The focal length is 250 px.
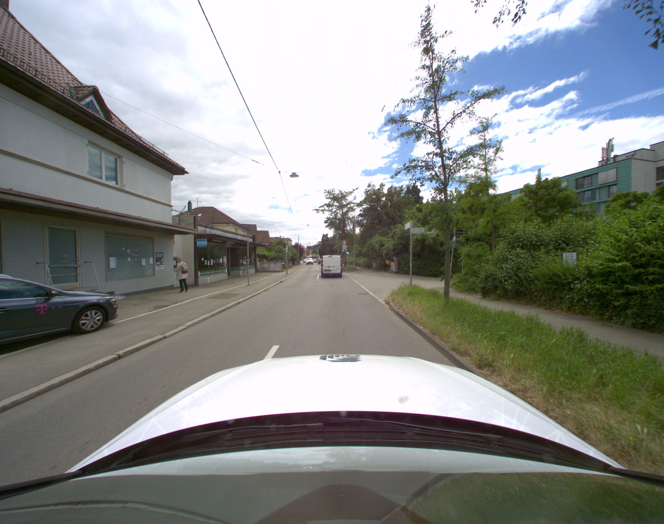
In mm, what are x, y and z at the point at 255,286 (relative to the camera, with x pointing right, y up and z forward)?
(-5047, -1631, 15471)

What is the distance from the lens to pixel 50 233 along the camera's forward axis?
7.69 meters

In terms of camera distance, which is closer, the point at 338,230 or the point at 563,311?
the point at 563,311

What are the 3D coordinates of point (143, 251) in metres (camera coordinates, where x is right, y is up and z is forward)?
(-9.01, 0.41, 11.57)

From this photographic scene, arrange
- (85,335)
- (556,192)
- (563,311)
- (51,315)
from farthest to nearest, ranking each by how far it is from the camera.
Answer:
(556,192), (563,311), (85,335), (51,315)

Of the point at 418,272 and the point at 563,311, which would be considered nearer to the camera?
the point at 563,311

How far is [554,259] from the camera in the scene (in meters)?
7.37

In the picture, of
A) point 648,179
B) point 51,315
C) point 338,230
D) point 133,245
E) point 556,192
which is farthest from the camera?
point 648,179

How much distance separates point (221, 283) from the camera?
57.4 feet

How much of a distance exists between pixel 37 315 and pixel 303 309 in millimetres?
5844

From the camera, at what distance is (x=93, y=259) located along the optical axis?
9058mm

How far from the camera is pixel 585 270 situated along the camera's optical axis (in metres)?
5.96

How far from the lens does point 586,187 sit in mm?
48207

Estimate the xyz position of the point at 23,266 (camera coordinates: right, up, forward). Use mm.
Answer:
(-8868, -159, 7029)

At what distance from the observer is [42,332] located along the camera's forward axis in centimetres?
491

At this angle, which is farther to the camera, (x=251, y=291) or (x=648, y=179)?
(x=648, y=179)

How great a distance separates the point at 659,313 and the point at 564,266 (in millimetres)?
2238

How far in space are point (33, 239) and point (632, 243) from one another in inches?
586

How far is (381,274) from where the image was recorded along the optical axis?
85.1 feet

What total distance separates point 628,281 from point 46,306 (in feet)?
38.4

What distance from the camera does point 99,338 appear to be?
552 centimetres

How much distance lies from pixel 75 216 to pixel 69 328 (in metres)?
4.06

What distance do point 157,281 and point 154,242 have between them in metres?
1.90
